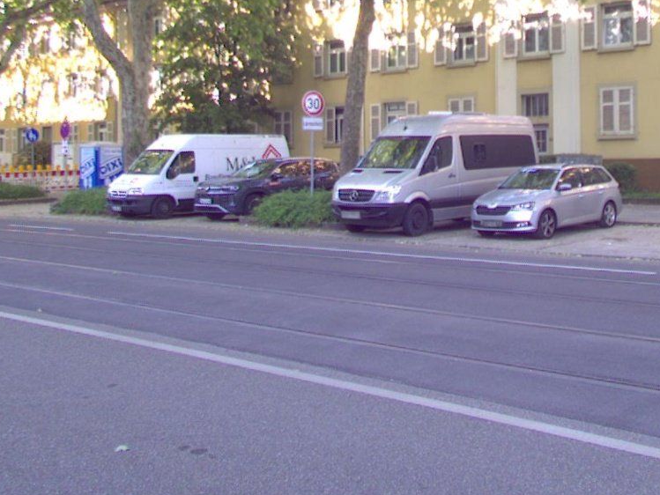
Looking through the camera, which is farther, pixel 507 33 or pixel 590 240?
pixel 507 33

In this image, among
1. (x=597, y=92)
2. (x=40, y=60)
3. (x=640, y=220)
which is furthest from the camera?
(x=40, y=60)

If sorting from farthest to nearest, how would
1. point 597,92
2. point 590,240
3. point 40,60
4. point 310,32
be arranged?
1. point 40,60
2. point 310,32
3. point 597,92
4. point 590,240

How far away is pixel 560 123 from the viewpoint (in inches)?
1195

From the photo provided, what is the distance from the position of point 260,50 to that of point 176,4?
6.67 meters

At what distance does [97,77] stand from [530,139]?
118ft

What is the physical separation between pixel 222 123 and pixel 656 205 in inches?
764

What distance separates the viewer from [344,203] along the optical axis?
18.7m

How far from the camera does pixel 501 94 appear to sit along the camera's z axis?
32.1 metres

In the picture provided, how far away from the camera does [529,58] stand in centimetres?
3123

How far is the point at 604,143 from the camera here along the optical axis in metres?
29.3

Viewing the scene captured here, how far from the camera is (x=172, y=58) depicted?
40375mm

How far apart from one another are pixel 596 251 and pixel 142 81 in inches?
707

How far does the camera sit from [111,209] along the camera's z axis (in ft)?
83.2

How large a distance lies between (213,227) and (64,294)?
41.5 ft

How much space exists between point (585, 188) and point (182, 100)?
2362 centimetres

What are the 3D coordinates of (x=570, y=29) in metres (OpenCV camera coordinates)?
(8.52, -7.45, 29.79)

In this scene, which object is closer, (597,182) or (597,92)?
(597,182)

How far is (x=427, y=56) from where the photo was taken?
34632 millimetres

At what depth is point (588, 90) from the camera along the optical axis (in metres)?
29.6

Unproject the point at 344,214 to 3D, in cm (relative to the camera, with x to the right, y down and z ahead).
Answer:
(34, -69, 1867)

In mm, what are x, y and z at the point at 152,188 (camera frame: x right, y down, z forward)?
(-4794, -1641, 24906)

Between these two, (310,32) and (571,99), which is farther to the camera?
(310,32)
